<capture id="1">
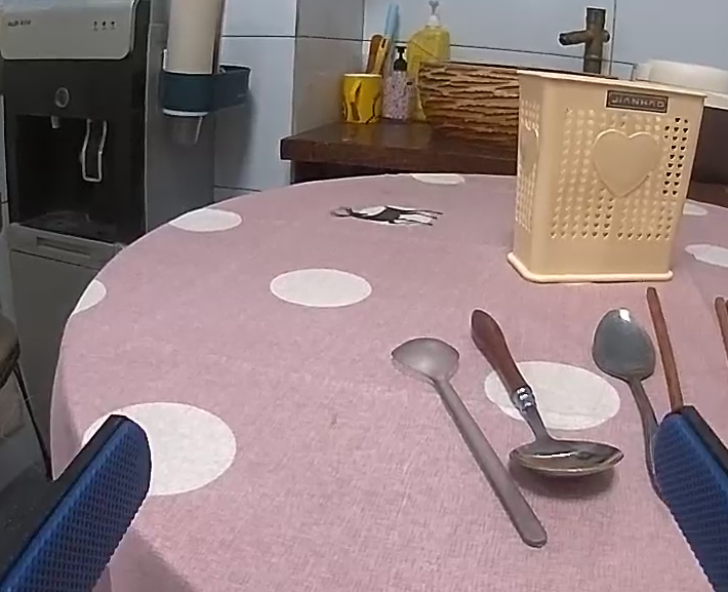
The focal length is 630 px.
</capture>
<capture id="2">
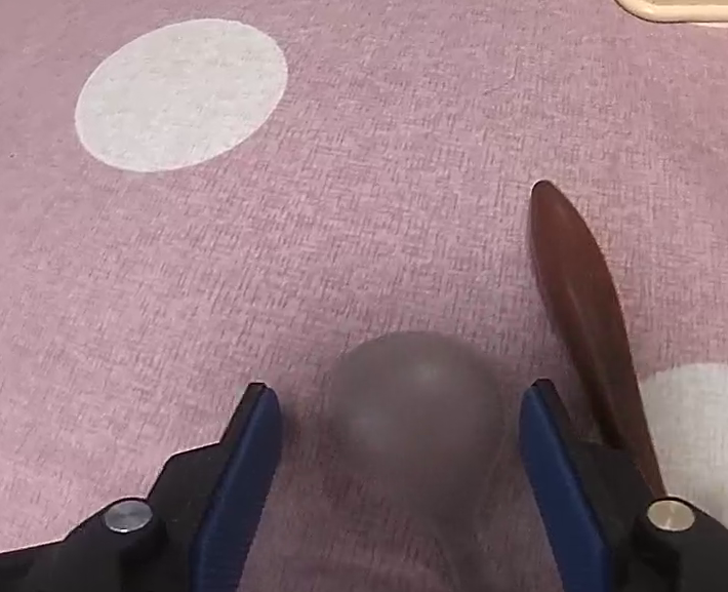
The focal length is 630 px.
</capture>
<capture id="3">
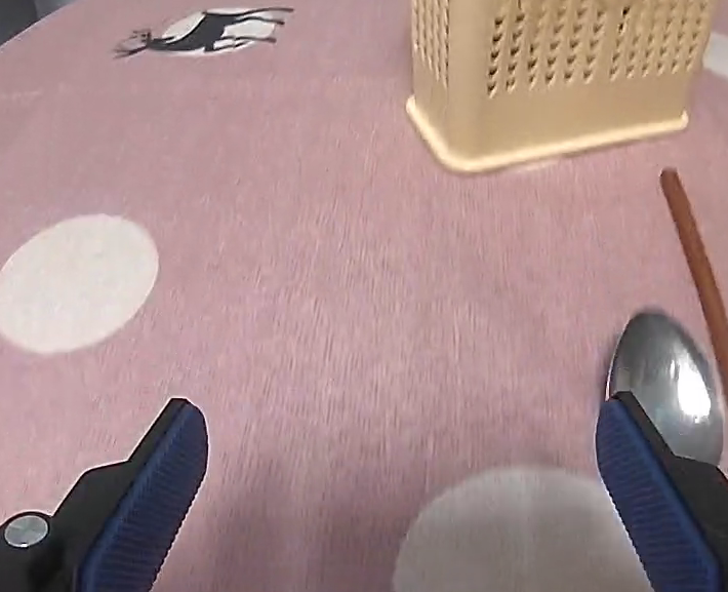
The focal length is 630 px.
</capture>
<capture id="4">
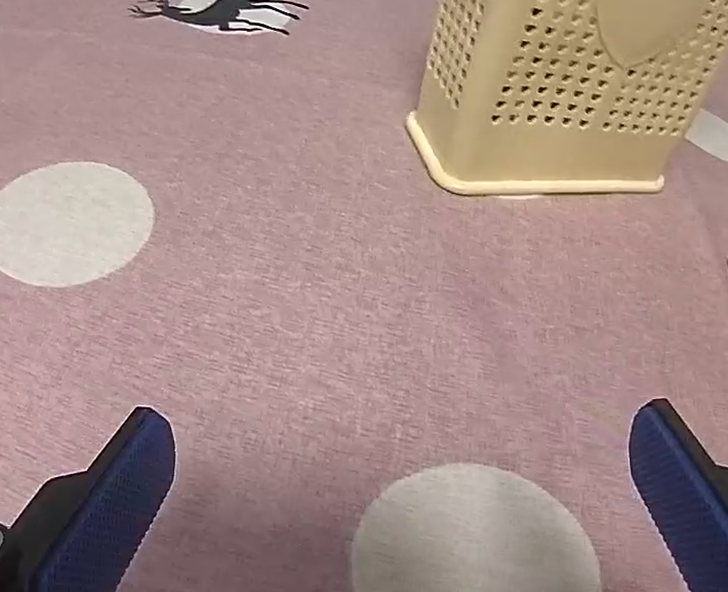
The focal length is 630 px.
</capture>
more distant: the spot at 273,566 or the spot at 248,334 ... the spot at 248,334
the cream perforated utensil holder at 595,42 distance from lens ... 217mm
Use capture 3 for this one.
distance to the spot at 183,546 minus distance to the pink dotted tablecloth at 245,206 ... -88mm
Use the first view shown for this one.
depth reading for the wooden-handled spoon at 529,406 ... 292mm
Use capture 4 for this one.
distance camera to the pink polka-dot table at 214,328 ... 197mm
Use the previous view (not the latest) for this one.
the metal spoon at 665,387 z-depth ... 158mm
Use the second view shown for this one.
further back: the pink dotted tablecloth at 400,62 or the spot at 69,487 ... the pink dotted tablecloth at 400,62
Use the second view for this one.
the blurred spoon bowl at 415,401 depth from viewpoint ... 128mm
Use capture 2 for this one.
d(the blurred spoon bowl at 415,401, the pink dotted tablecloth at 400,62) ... 105mm
